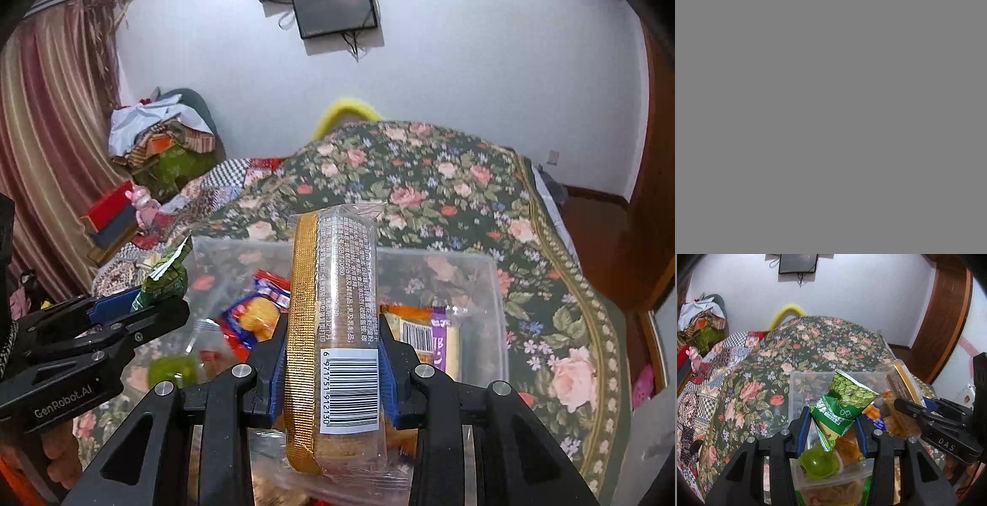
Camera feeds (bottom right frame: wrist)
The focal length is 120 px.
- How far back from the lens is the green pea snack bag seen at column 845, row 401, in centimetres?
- 9.9 centimetres
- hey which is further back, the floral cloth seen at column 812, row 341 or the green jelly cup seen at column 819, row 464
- the floral cloth
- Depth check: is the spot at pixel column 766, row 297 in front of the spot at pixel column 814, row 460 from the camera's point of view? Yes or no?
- no
